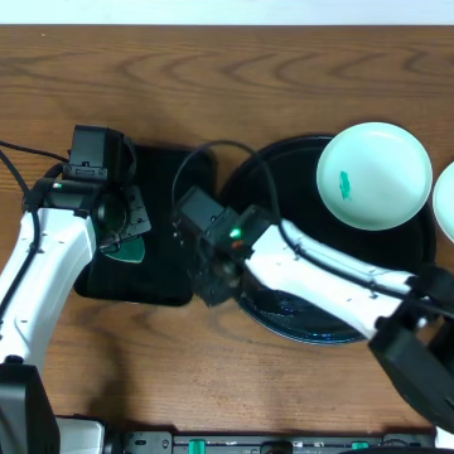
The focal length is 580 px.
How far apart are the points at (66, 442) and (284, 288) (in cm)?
27.1
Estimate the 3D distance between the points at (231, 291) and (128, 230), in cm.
16.4
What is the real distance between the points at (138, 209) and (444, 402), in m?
0.451
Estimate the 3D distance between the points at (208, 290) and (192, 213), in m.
0.143
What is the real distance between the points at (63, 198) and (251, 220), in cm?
20.0
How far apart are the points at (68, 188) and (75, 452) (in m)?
0.280
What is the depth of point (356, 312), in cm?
50.1
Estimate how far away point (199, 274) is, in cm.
79.1
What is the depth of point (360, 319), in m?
0.498
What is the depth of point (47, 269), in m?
0.504
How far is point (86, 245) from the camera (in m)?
0.564
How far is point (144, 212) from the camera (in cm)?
76.2
